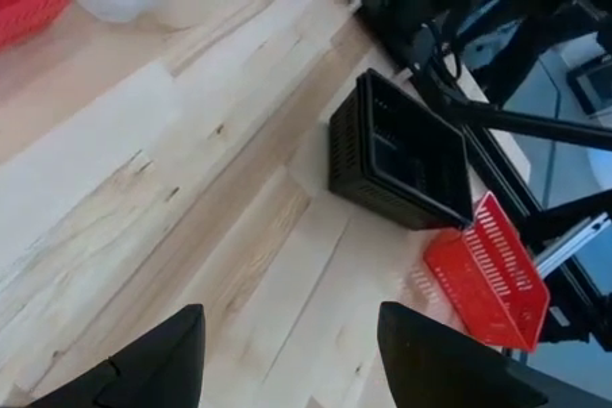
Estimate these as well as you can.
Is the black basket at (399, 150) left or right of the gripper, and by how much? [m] Right: 0.158 metres.
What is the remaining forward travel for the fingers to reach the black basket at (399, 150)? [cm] 41.4 centimetres.
